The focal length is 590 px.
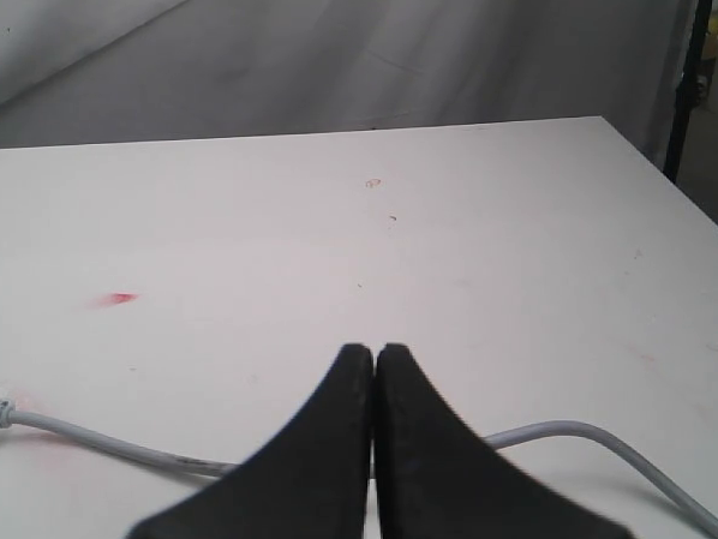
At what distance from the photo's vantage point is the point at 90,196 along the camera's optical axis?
560 millimetres

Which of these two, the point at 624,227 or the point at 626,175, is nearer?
the point at 624,227

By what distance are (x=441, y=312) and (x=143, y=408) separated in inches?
7.81

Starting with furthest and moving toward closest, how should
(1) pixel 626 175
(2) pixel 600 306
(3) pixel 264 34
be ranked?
(3) pixel 264 34
(1) pixel 626 175
(2) pixel 600 306

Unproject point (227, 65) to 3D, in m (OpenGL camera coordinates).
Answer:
(-0.196, 0.305, -0.882)

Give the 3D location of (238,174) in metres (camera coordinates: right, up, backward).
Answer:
(-0.120, 0.094, -0.587)

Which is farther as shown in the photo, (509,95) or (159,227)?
(509,95)

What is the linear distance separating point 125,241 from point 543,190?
0.370 meters

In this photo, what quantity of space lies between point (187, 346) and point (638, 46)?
0.871 metres

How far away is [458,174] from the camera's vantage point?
0.573m

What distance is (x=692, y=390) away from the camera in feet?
1.141

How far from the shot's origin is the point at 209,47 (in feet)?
2.838

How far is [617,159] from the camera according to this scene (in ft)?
1.932

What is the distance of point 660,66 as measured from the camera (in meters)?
0.951

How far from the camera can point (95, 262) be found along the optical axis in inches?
18.61

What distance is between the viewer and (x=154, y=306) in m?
0.425

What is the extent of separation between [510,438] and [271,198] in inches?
12.64
